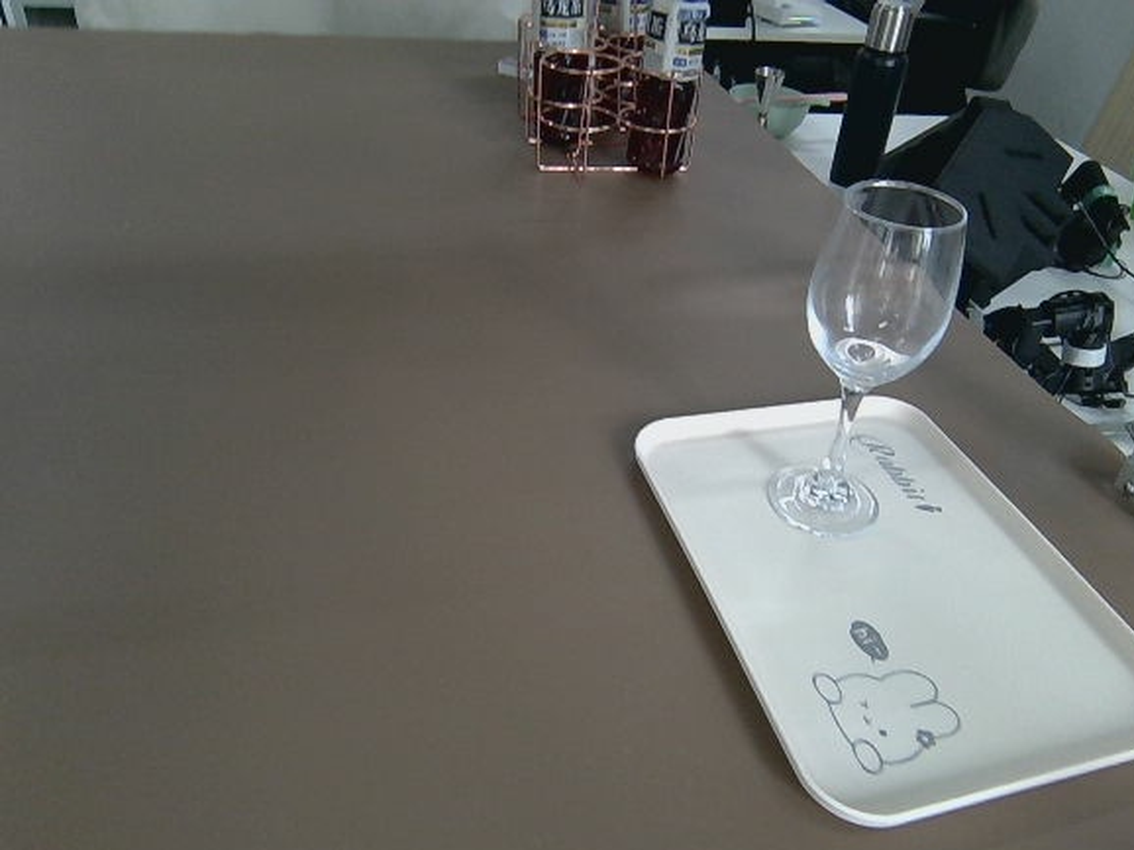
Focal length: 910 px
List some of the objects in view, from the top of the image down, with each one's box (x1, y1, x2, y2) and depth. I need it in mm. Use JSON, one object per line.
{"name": "dark bottle", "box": [830, 0, 916, 186], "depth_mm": 1249}
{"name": "dark bottle", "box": [626, 0, 710, 177], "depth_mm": 986}
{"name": "dark bottle", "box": [534, 0, 593, 147], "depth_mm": 1024}
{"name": "dark bottle", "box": [598, 0, 649, 126], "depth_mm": 1054}
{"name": "copper wire bottle rack", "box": [518, 16, 698, 177], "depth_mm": 1046}
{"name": "metal jigger", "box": [755, 65, 785, 128], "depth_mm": 1389}
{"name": "clear wine glass", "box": [767, 181, 967, 536], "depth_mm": 458}

